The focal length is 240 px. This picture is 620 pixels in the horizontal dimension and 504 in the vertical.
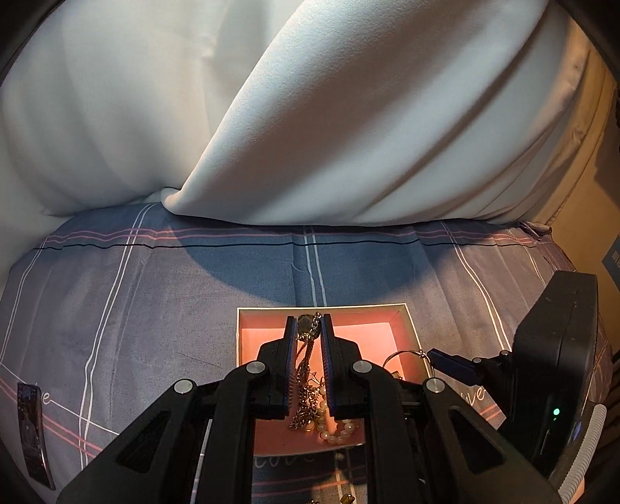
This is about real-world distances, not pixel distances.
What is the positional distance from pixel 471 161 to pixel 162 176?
1.561 ft

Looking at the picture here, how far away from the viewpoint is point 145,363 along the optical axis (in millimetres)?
217

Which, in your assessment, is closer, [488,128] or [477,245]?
[488,128]

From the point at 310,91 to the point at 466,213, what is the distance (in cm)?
44.3

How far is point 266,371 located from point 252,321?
0.630 ft

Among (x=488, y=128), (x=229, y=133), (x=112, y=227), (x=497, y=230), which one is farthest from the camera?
(x=497, y=230)

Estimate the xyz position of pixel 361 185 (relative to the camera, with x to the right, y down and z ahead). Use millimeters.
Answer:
(56, -82, 243)

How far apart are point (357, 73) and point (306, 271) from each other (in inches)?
10.77

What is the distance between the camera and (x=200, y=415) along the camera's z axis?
63 mm

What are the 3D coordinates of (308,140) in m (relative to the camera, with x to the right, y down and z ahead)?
(-0.001, -0.094, 0.167)

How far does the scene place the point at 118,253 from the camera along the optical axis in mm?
308

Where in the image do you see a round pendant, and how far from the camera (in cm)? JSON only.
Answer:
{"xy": [305, 327], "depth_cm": 13.7}

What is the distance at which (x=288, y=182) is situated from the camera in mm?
236

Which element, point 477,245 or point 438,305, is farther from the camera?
point 477,245

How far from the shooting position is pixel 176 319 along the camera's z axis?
0.26 metres

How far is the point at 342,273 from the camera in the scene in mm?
352

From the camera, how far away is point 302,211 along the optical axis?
0.29 metres

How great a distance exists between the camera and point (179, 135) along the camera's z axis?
260 millimetres
